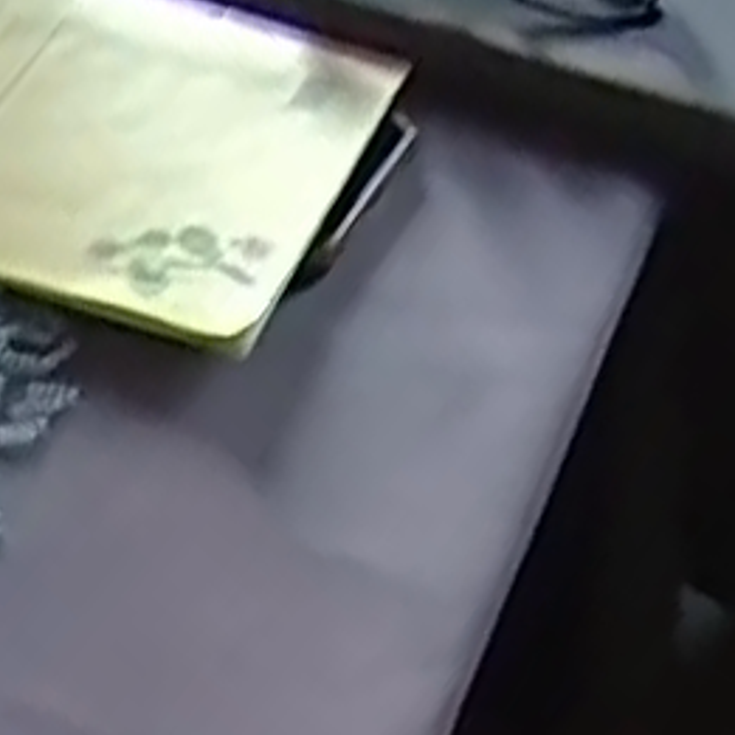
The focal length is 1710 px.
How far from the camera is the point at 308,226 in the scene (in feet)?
1.65

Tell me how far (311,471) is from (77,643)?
8.2 cm

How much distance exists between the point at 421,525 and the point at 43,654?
10.1 centimetres

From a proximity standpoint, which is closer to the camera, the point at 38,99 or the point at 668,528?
the point at 38,99

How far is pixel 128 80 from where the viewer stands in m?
0.53

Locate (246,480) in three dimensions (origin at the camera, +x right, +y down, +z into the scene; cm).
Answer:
(-3.2, 2.9, 44.5)

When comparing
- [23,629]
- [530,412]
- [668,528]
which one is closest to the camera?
[23,629]

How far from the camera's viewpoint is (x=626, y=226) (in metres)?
0.52

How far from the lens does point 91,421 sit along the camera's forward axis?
45.3 cm

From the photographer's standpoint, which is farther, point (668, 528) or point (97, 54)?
point (668, 528)

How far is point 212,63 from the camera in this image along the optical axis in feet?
1.82

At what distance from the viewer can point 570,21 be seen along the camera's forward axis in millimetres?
580

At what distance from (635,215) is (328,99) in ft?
0.34

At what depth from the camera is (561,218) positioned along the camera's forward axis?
52.5 cm

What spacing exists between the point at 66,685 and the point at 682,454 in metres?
0.37

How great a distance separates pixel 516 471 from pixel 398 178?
12.3 cm

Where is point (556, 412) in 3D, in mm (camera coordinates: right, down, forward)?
(51, 12, 467)

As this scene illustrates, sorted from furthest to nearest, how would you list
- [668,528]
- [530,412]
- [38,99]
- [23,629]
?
[668,528] → [38,99] → [530,412] → [23,629]

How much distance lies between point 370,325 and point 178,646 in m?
0.13

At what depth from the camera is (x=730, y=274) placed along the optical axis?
1.993ft

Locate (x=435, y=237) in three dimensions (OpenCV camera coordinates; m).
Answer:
(0.020, -0.039, 0.522)

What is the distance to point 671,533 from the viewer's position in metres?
0.74
